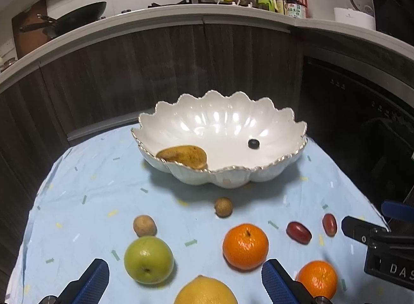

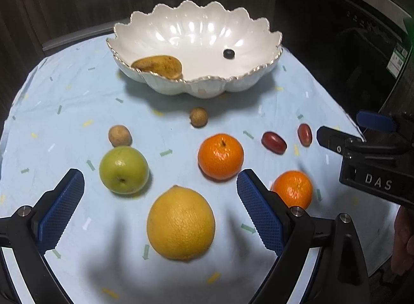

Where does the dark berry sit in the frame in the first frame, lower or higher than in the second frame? Lower
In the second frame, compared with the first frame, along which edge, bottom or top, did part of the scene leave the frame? Top
